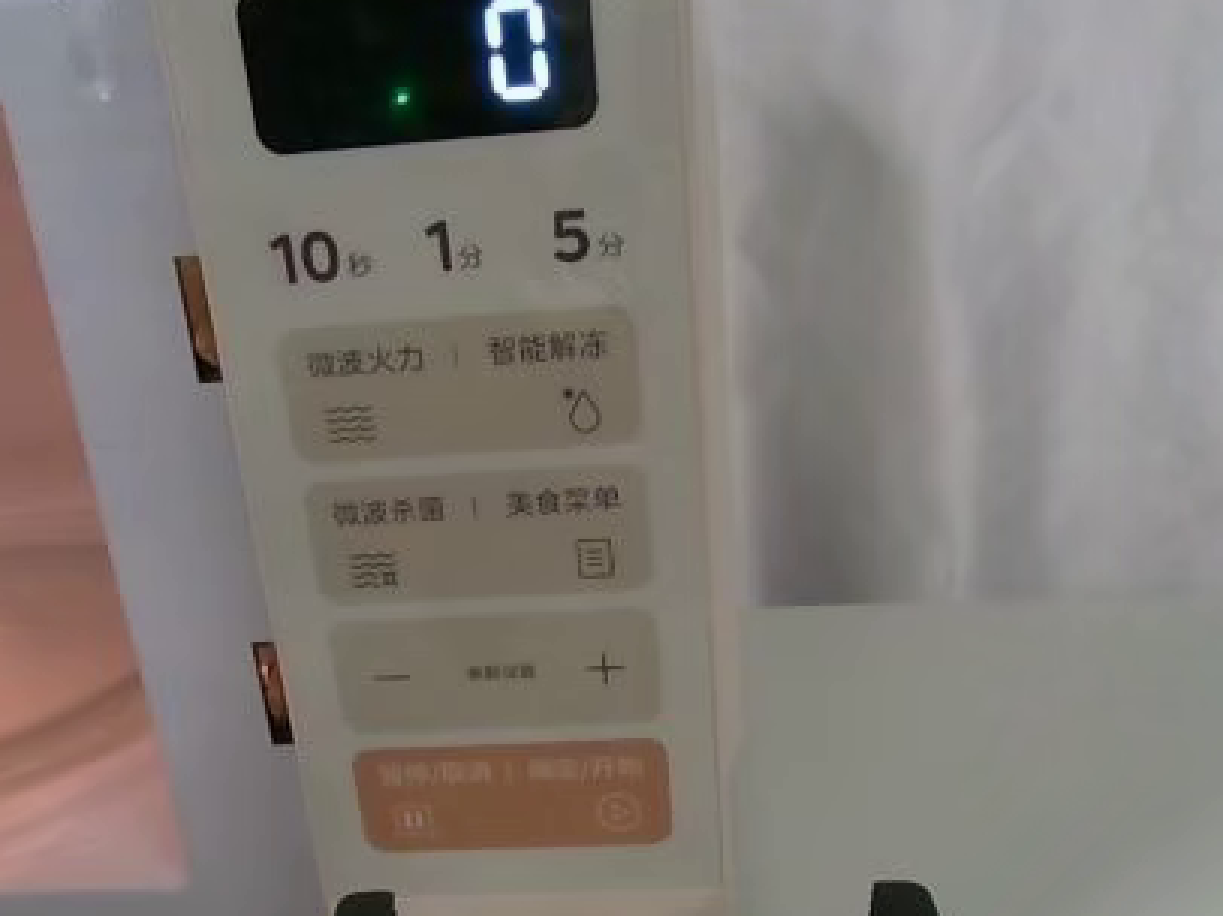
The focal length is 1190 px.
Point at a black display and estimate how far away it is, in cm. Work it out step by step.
Position in the image: (453, 52)
Edges: (249, 72), (591, 38)
Apparent size = √((591 − 249)² + (72 − 38)²) = 344 px
True size ≈ 5.2 cm
Depth = focal length × true size ÷ apparent size = 1190 × 5.2 ÷ 344 = 18.0 cm
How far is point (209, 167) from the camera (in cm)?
18.4
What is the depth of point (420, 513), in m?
0.203
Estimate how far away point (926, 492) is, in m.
0.549
